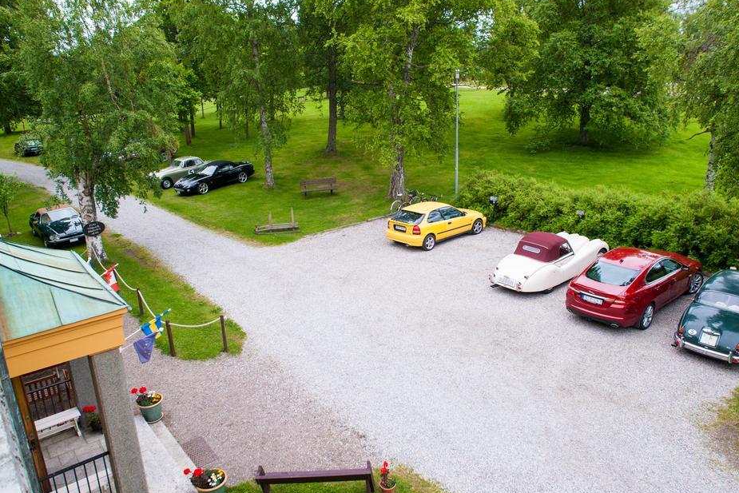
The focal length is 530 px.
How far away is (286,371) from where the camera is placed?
1208 cm

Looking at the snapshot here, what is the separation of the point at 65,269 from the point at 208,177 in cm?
2095

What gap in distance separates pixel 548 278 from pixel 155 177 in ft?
44.2

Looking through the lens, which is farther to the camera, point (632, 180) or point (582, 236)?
point (632, 180)

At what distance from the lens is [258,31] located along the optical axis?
24.7m

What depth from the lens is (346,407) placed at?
10782 millimetres

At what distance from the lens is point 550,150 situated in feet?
110

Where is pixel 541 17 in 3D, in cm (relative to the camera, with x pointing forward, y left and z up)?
(3116, -1011, 1345)

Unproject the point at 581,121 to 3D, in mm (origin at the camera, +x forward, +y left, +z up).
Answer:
(33673, -13420, 7958)

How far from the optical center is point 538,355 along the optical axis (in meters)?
12.3

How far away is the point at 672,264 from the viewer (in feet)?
46.0

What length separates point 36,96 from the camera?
53.0 ft

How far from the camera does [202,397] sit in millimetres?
11213

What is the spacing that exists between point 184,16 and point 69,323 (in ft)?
71.7

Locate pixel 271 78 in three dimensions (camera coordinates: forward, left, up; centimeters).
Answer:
(2662, 493, 842)

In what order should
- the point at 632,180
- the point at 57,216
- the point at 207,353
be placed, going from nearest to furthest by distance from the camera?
the point at 207,353, the point at 57,216, the point at 632,180

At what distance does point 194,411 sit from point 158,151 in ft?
32.9

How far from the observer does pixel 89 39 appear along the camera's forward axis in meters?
16.1

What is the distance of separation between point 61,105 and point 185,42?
21926 millimetres

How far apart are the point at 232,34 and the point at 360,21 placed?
6.11m

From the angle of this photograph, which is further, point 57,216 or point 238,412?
point 57,216

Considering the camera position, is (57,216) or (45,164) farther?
(57,216)

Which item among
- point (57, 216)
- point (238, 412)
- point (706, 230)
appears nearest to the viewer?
point (238, 412)
